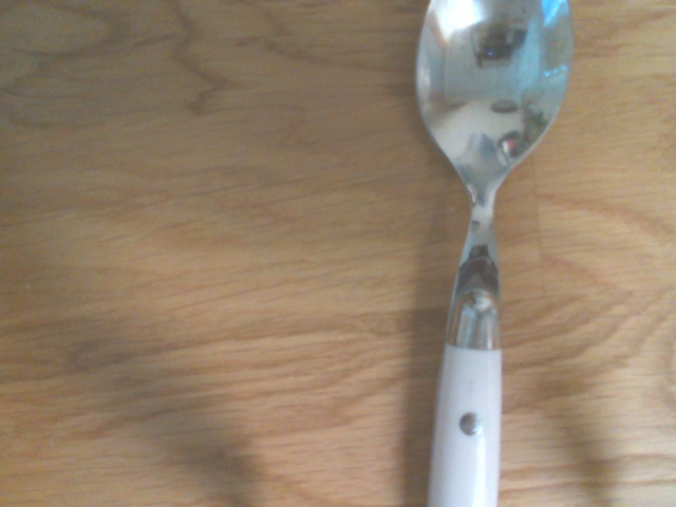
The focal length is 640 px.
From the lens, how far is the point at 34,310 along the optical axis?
148mm

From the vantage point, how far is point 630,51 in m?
0.146

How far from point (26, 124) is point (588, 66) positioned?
5.02 inches

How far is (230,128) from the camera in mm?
146

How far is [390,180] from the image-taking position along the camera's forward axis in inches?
5.79

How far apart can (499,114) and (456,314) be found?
4.4cm

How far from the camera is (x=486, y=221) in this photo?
0.461 ft

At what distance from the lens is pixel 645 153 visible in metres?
0.147

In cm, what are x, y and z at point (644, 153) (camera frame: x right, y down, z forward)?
(6.9, -2.1, 14.7)

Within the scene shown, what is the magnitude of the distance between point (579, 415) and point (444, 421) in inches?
1.38

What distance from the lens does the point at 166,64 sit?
0.478 feet

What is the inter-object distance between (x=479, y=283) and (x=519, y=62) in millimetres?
47

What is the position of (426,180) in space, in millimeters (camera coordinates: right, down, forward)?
(20, -16, 147)

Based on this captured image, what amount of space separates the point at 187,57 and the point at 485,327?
0.292 ft

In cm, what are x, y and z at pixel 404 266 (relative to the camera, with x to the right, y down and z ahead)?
(1.5, 0.4, 14.8)

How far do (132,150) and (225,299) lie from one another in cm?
4.0

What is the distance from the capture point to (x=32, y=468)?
14.9cm

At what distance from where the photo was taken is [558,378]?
14.9cm
